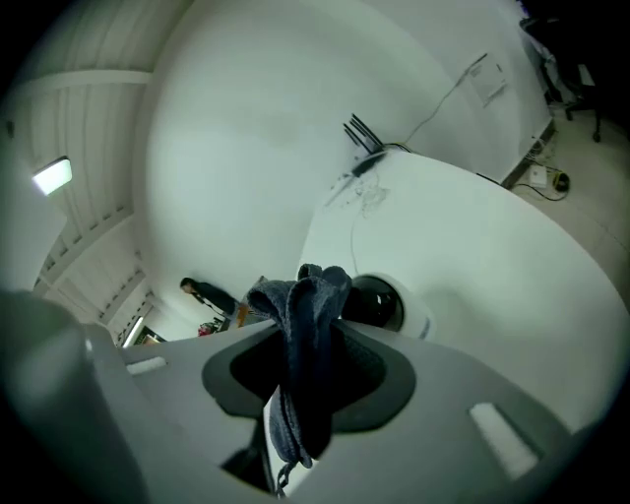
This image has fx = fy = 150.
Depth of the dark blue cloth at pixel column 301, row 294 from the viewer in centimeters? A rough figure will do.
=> The dark blue cloth at pixel column 301, row 294 sits about 9 cm away.
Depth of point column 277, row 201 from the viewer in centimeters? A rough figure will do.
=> Point column 277, row 201 sits about 103 cm away.
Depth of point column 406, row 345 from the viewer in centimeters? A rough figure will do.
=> Point column 406, row 345 sits about 6 cm away.
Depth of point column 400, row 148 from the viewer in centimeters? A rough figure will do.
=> Point column 400, row 148 sits about 55 cm away.
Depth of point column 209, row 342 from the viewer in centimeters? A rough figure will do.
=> Point column 209, row 342 sits about 6 cm away.
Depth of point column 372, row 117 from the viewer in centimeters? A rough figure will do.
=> Point column 372, row 117 sits about 60 cm away.
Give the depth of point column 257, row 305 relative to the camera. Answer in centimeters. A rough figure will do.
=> 9 cm, roughly.
